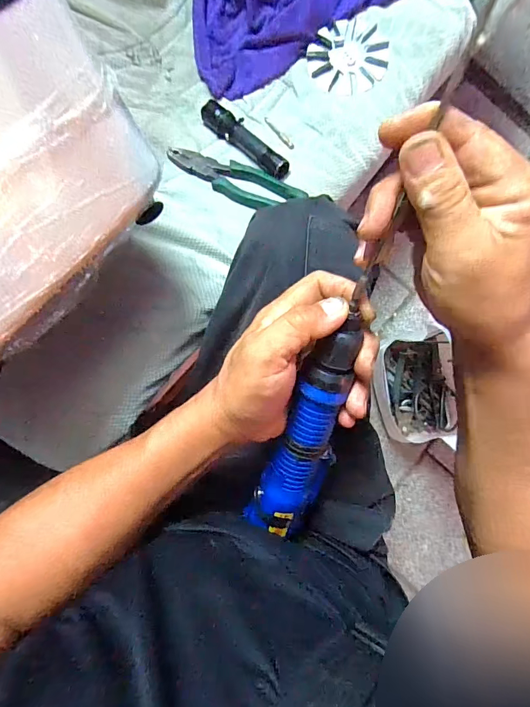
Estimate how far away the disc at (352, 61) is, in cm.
54.7
